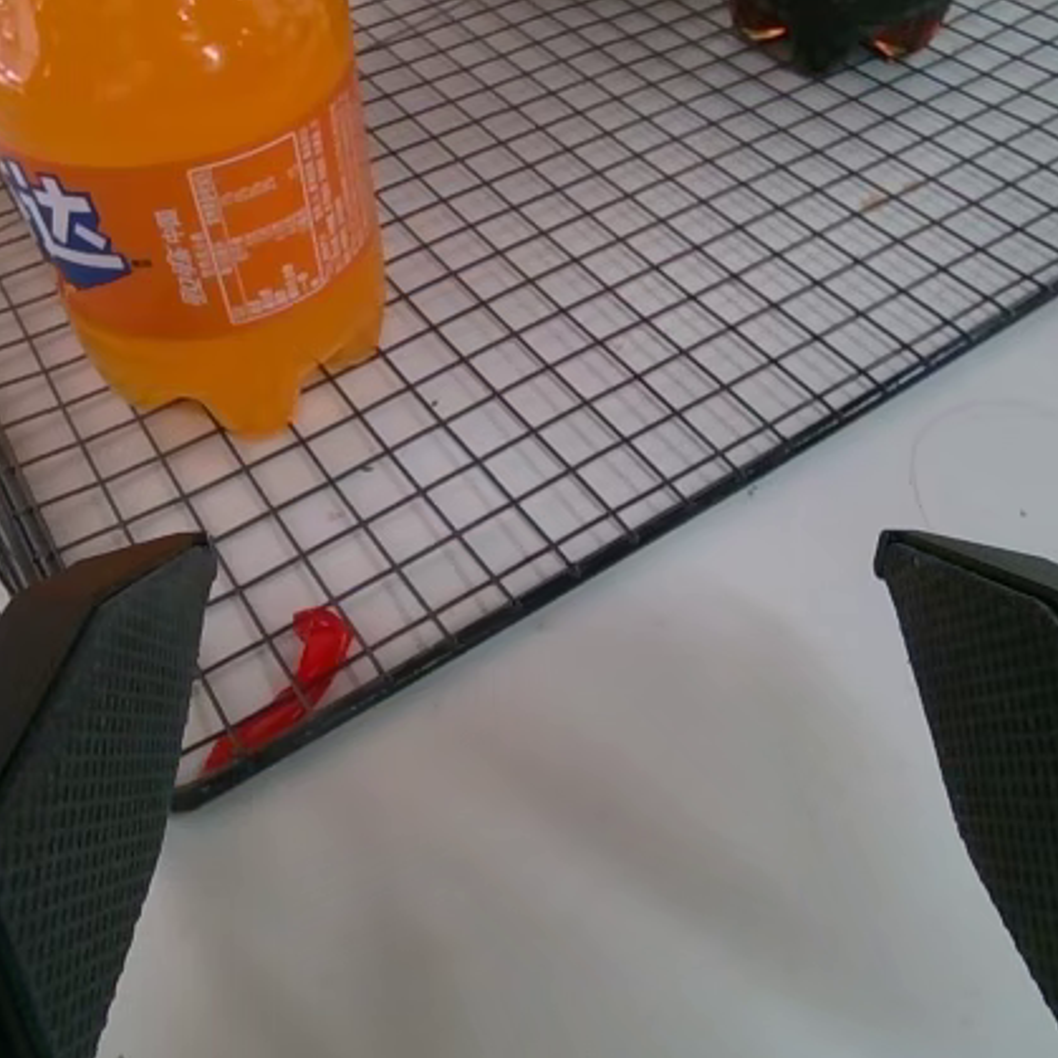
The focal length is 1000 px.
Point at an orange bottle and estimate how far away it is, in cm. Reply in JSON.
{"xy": [162, 140], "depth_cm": 15.1}
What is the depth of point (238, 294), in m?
0.17
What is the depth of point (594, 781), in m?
0.15
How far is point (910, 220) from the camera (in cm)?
23.0
